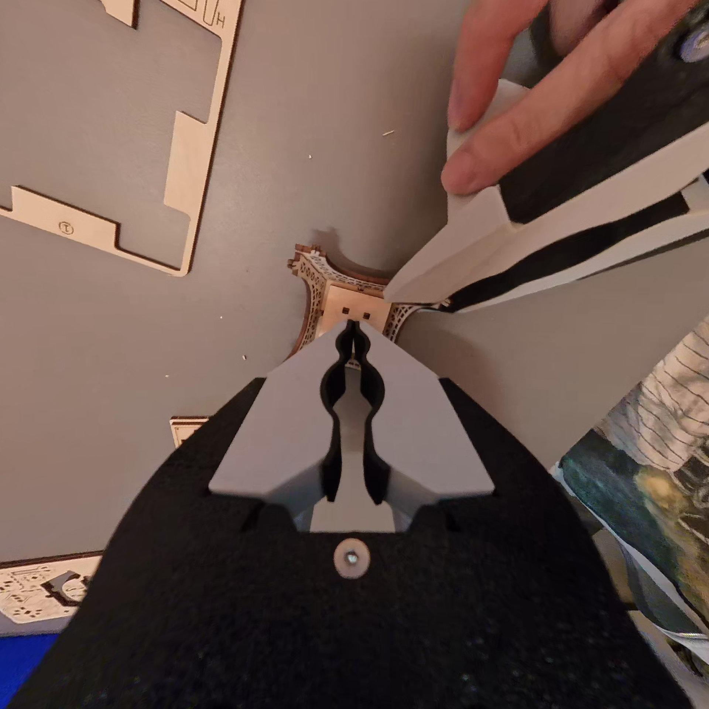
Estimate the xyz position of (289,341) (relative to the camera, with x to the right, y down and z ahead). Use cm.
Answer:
(-3.6, -0.7, 16.4)

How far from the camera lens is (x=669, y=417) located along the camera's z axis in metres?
0.228

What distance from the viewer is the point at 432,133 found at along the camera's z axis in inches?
4.87

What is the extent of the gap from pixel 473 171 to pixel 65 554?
1.183ft

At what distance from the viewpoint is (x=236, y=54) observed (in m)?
0.103

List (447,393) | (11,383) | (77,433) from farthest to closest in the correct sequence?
1. (77,433)
2. (11,383)
3. (447,393)

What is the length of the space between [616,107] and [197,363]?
0.590ft

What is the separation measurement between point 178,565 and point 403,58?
0.165m

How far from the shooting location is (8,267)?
126 mm

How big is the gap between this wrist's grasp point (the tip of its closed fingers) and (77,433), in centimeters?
17.4

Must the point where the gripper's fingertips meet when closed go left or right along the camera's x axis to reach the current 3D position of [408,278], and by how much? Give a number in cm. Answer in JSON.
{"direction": "right", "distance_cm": 2.1}

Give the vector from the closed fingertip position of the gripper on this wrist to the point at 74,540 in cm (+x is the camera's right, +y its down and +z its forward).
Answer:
(-21.0, 15.4, 7.0)

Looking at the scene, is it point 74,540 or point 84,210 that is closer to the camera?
point 84,210

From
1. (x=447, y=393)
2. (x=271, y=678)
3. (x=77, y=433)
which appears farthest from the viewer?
(x=77, y=433)

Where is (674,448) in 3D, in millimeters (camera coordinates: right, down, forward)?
(242, 71, 225)

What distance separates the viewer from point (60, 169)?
0.112 meters

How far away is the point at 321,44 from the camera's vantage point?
0.345 ft

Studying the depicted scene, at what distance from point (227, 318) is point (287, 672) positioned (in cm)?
14.0

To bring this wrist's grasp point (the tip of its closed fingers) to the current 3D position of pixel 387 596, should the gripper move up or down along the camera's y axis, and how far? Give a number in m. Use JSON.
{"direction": "down", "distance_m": 0.052}

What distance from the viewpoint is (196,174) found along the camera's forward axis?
117mm

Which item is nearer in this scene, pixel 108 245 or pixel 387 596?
pixel 387 596

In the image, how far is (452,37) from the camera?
10.9 cm

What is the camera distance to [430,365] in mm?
187

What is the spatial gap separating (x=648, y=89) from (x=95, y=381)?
226 millimetres

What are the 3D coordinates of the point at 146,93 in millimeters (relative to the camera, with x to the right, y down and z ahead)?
(-73, -92, 105)

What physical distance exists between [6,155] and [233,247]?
0.080 metres

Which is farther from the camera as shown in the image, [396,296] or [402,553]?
[396,296]
